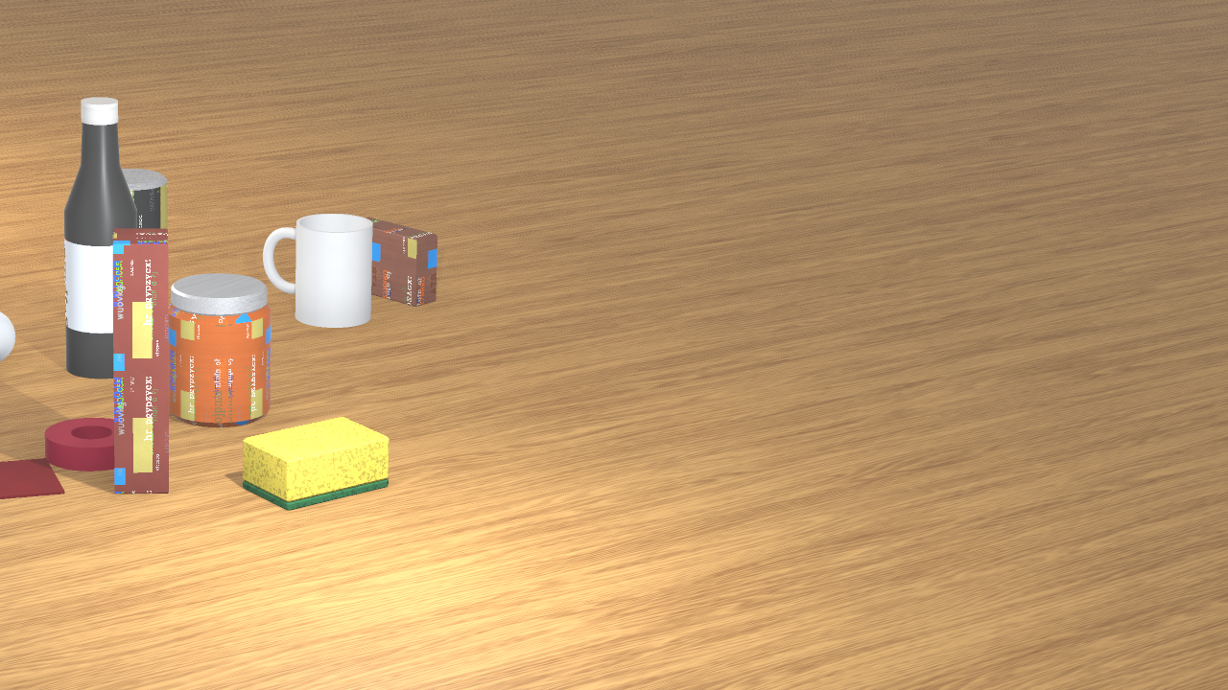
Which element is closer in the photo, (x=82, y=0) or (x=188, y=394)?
(x=188, y=394)

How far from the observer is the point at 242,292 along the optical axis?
220.3cm

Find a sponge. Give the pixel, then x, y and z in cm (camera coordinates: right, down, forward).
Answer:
[315,463], at (-22.1, 8.7, 205.0)

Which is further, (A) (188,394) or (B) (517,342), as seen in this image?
(B) (517,342)

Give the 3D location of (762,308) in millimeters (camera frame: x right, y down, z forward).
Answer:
(140, -35, 2617)

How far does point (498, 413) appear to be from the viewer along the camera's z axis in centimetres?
228.3

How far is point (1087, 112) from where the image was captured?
139.53 inches

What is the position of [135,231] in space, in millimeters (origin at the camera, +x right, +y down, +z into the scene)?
(-352, -84, 2043)

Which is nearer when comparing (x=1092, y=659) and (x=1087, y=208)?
(x=1092, y=659)

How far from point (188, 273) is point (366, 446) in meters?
0.622

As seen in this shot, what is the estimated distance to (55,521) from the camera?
2003 mm

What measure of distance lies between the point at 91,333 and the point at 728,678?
0.763m

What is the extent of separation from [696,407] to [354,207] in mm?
711

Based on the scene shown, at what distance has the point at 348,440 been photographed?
208.1cm

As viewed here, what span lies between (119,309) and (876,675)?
0.622 metres

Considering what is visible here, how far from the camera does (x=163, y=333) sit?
2.032 metres

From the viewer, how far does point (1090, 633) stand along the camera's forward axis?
74.34 inches

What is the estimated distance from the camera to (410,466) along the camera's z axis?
2.151 metres
